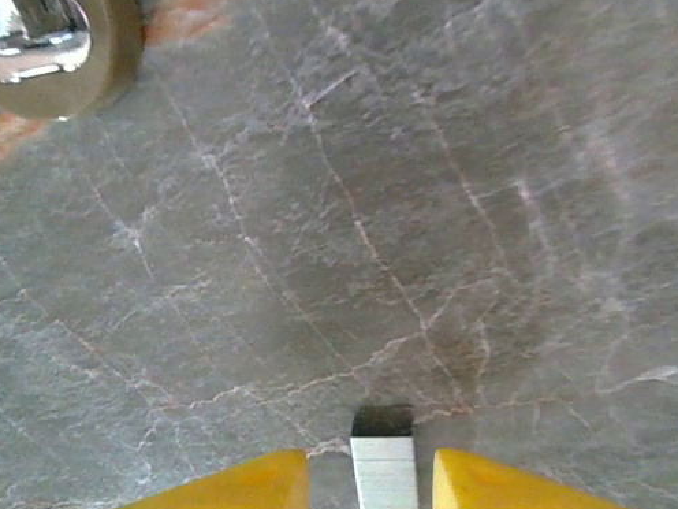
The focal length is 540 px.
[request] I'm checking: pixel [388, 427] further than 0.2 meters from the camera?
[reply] No.
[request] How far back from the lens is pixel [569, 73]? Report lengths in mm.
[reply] 75 millimeters.
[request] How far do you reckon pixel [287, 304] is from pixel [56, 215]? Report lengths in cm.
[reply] 4.4 centimeters.
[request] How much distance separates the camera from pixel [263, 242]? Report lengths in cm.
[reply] 9.4 centimeters.
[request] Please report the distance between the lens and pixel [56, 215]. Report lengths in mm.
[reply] 98 millimeters.
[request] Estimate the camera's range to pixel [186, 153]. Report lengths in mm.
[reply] 90 millimeters.
